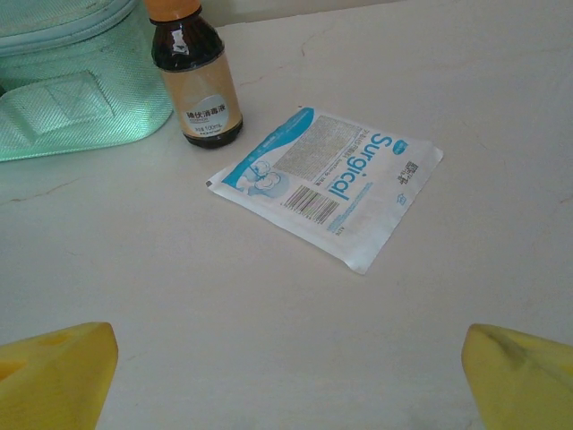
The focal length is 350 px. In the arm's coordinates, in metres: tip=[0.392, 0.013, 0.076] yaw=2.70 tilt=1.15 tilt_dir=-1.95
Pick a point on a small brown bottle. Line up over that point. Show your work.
Small brown bottle: pixel (188, 53)
Going straight down, the gripper lands at: (308, 395)
Gap right in the picture ≈ -0.057 m
Gap up in the picture ≈ 0.160 m
Picture right, in the arm's axes = (cos(yaw), sin(yaw)) = (cos(2.70), sin(2.70)) = (-0.904, 0.427)
Picture up, in the arm's axes = (-sin(yaw), cos(yaw)) = (-0.427, -0.904)
Move = gap right × picture right + gap up × picture up = -0.057 × (-0.904, 0.427) + 0.160 × (-0.427, -0.904) = (-0.017, -0.169) m
Goal = tip + move = (0.392, 0.013) + (-0.017, -0.169) = (0.375, -0.156) m
Distance to move = √((-0.017)² + (-0.169)²) = 0.170 m
Lined up before the move (within 0.02 m)? 0.170 ≥ 0.02, so no
